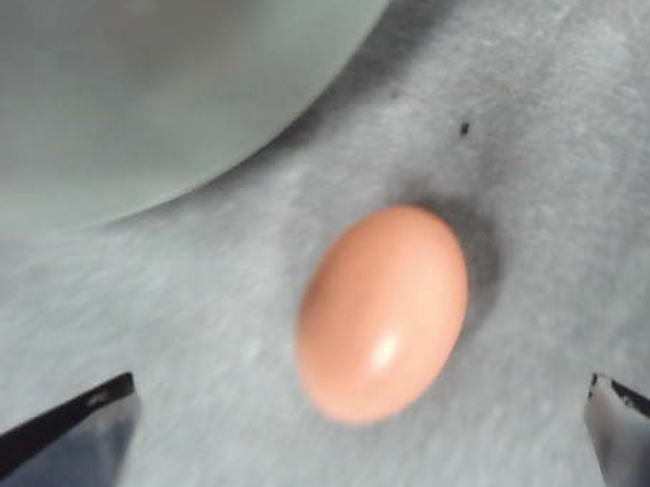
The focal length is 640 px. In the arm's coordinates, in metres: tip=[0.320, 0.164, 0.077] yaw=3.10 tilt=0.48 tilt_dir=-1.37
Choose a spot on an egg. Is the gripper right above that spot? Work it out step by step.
Egg: pixel (381, 314)
Going straight down, the gripper lands at: (379, 379)
Offset right in the picture ≈ 0.000 m
Offset up in the picture ≈ 0.017 m
Picture right, in the arm's axes = (cos(yaw), sin(yaw)) = (cos(3.10), sin(3.10)) = (-0.999, 0.042)
Picture up, in the arm's axes = (-sin(yaw), cos(yaw)) = (-0.042, -0.999)
Move = offset right × picture right + offset up × picture up = 0.000 × (-0.999, 0.042) + 0.017 × (-0.042, -0.999) = (-0.001, -0.017) m
New position = tip + move = (0.320, 0.164) + (-0.001, -0.017) = (0.319, 0.147) m
Length of the move = √((-0.001)² + (-0.017)²) = 0.017 m
Lined up (within 0.02 m)? 0.017 < 0.02, so yes
